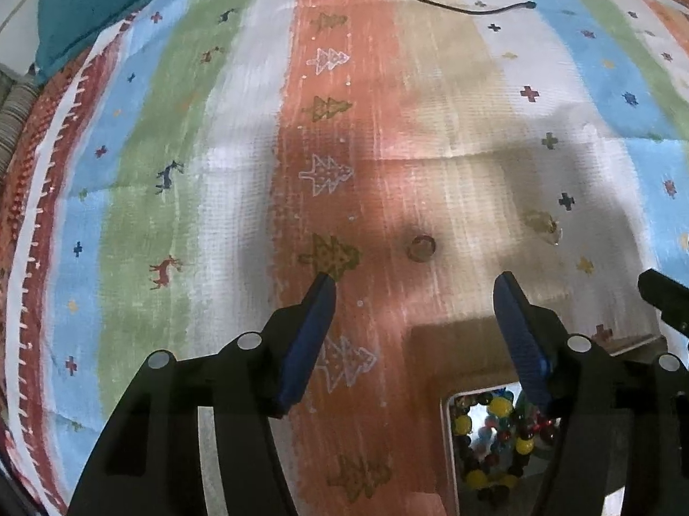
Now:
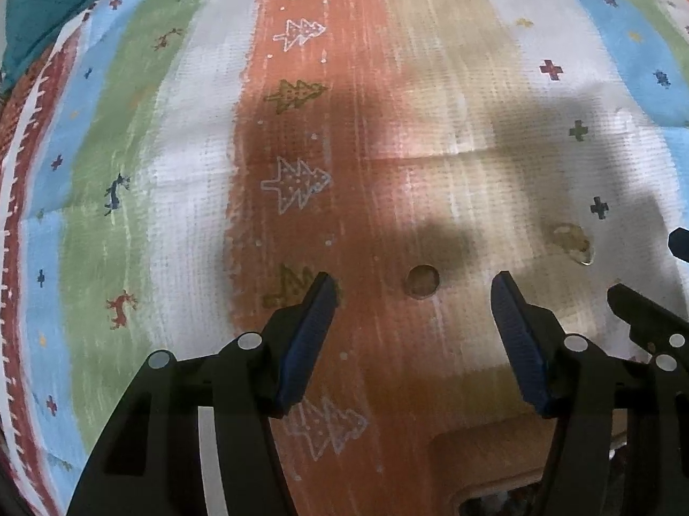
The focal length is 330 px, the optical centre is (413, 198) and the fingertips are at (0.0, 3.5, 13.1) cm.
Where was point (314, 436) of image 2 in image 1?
[331, 369]
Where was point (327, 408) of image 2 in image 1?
[344, 345]
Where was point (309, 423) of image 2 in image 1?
[328, 357]
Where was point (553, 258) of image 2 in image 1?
[527, 237]
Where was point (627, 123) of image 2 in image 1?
[592, 134]
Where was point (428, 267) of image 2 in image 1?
[427, 238]
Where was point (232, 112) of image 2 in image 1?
[275, 119]
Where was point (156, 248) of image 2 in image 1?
[205, 220]
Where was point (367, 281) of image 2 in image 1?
[380, 246]
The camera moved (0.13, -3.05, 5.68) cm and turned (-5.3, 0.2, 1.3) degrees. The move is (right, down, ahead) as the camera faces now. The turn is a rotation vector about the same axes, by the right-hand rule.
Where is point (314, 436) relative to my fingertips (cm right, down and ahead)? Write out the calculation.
In image 1: (331, 369)
Lens distortion: too large to triangulate
Depth by eye ≈ 12.8 cm
Right of the camera ≈ -5.0 cm
Down from the camera ≈ 12.0 cm
From the fingertips = (right, down, depth) − fingertips = (-5.0, 12.0, 12.8) − (0.0, 3.5, 13.1) = (-5.0, 8.5, -0.3) cm
If I closed now, would that point be between the fingertips? no
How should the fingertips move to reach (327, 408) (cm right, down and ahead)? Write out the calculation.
In image 1: (344, 345)
Lens distortion: too large to triangulate
Depth by eye ≈ 13.6 cm
Right of the camera ≈ -4.3 cm
Down from the camera ≈ 10.5 cm
From the fingertips = (right, down, depth) − fingertips = (-4.3, 10.5, 13.6) − (0.0, 3.5, 13.1) = (-4.3, 7.0, 0.5) cm
If I closed now, would that point be between the fingertips? no
